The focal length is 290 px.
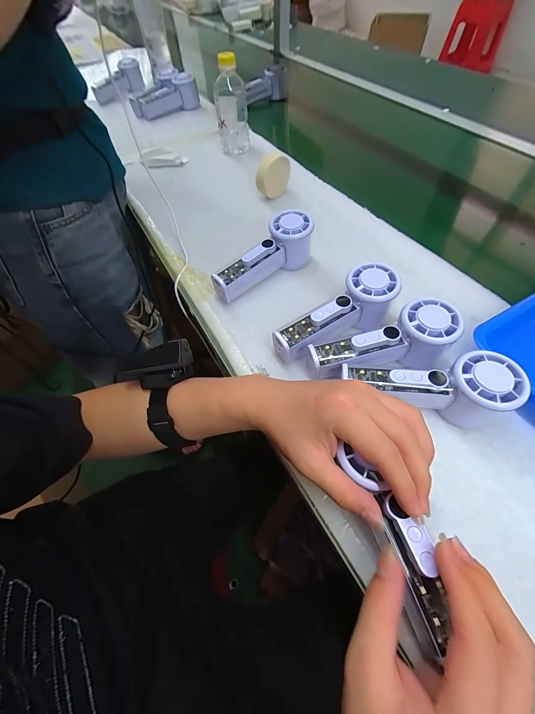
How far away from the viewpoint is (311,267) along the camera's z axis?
41.5cm

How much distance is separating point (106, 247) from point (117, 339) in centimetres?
16.6

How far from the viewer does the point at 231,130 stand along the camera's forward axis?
22.80 inches

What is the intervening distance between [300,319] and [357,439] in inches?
6.09

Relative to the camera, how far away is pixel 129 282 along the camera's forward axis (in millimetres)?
495

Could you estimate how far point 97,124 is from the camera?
41.4 centimetres

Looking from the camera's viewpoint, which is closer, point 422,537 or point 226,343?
point 422,537

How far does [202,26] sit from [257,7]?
1.568ft

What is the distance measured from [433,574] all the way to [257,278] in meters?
0.33

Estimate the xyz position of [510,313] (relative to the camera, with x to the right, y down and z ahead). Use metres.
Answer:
(0.272, -0.049, 0.323)

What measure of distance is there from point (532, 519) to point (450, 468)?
0.07 meters

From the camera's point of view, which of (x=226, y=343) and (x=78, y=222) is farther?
(x=78, y=222)

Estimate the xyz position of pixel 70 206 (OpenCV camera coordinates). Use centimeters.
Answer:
(-26.2, -19.9, 38.4)

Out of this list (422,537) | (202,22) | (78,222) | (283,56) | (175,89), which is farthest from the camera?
(202,22)

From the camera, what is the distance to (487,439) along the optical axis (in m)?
0.28

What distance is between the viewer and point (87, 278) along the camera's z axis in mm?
436

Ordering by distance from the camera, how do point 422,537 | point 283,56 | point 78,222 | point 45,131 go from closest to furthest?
1. point 422,537
2. point 45,131
3. point 78,222
4. point 283,56

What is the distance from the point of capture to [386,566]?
19.1 cm

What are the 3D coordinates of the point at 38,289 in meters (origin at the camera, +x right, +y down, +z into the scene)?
(-0.334, -0.099, 0.421)

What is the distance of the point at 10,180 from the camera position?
0.33 meters

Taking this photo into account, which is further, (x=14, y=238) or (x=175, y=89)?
(x=175, y=89)

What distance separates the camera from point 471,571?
176mm

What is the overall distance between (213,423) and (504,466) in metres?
0.27
